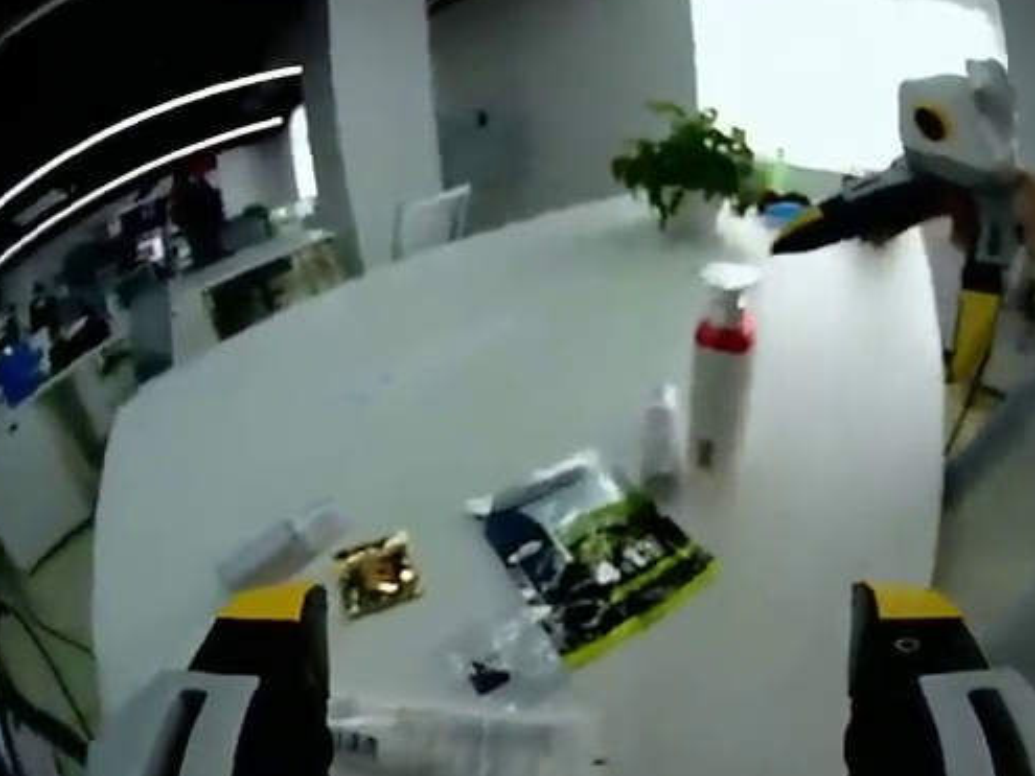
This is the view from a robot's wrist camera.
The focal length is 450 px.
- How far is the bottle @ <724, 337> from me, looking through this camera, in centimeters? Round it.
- 28 cm, roughly.
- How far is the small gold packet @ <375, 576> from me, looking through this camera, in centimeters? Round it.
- 28 cm, roughly.
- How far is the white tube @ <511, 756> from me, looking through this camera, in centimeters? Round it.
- 17 cm, roughly.
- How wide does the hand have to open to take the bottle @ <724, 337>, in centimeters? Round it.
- Around 4 cm across.
